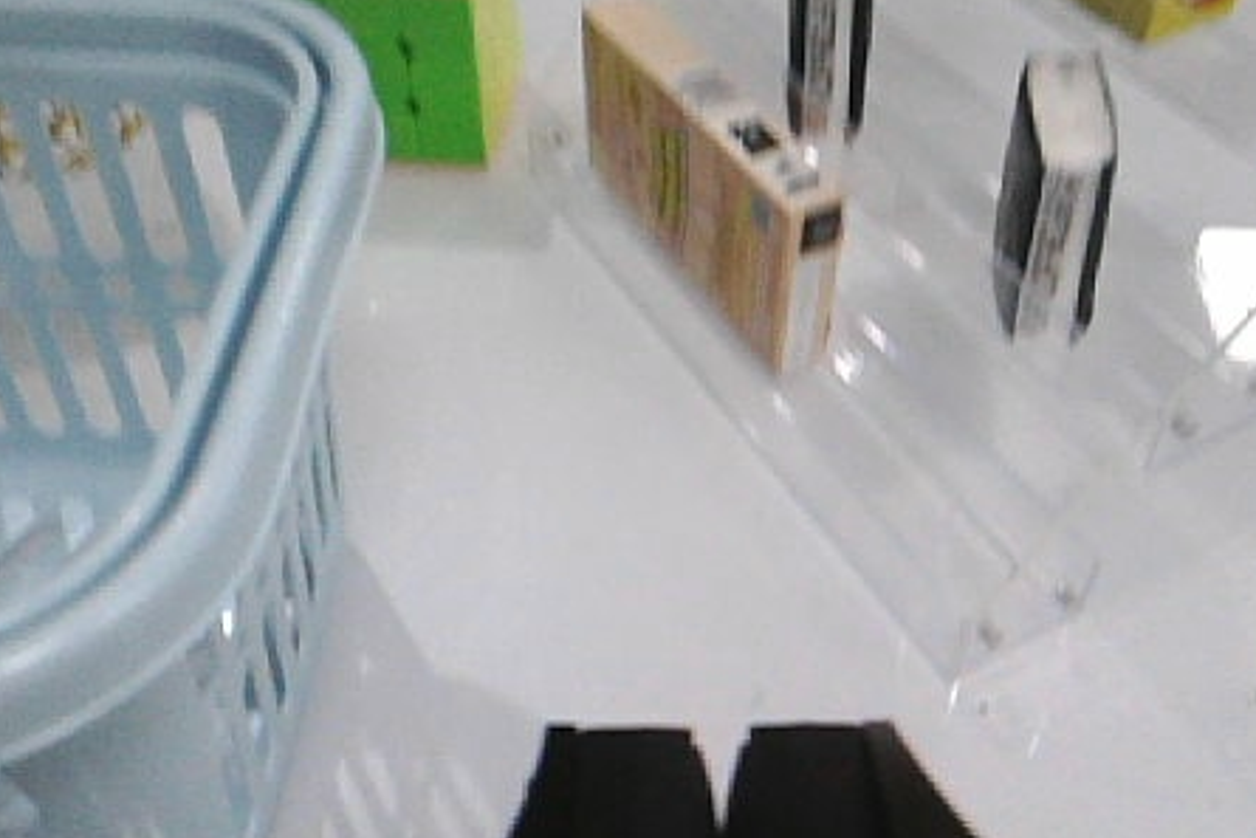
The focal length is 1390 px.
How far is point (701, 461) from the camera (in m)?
0.507
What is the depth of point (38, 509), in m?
0.474
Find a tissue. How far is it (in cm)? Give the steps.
Position in the image: (1051, 193)
Edges: (1035, 334), (1075, 52)
Apparent size = sqrt((1075 - 1035)^2 + (334 - 52)^2) = 285 px
Real size: about 8.5 cm
Depth = focal length * real size / apparent size = 1390 * 8.5 / 285 = 41.5 cm
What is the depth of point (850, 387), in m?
0.533
